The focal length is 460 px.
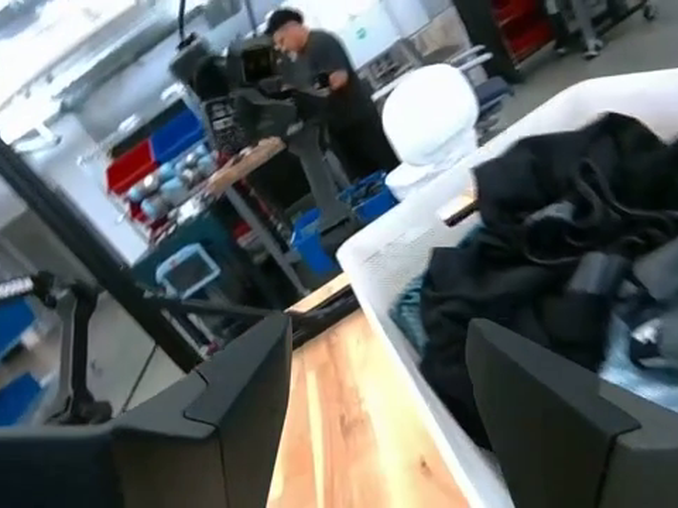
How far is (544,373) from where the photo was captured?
76mm

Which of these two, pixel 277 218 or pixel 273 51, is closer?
pixel 273 51

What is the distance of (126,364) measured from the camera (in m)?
4.25

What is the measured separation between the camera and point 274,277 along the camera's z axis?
2.99m

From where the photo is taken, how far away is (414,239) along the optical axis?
468 mm

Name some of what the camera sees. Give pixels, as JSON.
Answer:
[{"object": "person", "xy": [317, 76]}]

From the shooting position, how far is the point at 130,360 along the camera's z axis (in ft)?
13.91

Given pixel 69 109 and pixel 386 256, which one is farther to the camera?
pixel 69 109

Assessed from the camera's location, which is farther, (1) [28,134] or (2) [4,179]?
(1) [28,134]

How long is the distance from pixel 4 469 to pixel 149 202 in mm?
2840

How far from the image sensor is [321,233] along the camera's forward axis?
2.558 feet

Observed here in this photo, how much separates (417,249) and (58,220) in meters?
0.56

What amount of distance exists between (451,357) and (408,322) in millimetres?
106

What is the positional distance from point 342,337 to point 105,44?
4.81 metres

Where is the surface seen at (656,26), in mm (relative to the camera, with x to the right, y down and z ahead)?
(2345, -1687, 3370)

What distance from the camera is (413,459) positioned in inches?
18.55

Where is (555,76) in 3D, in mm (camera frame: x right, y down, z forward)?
(1772, -1448, 3733)

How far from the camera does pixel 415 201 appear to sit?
0.47 m
